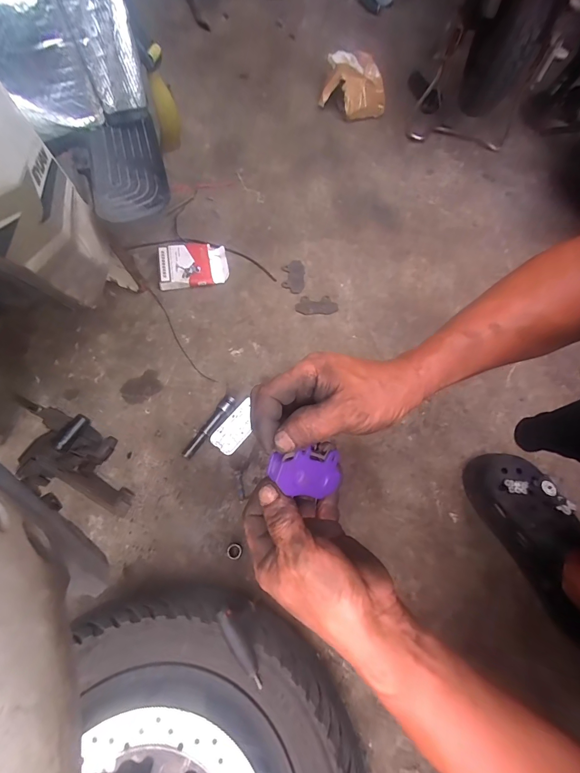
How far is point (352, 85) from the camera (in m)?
0.82
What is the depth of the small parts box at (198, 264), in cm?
65.8
